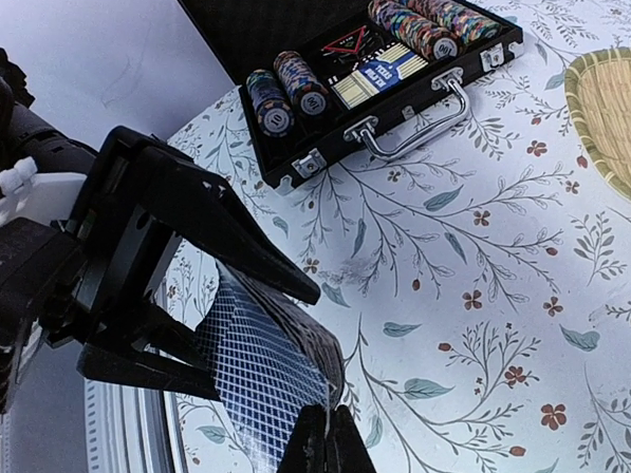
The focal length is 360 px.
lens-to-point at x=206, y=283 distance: 34.6 cm
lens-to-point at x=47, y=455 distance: 34.4 cm
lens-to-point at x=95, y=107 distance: 54.3 cm
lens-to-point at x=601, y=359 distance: 15.8 cm
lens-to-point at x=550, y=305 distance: 19.0 cm
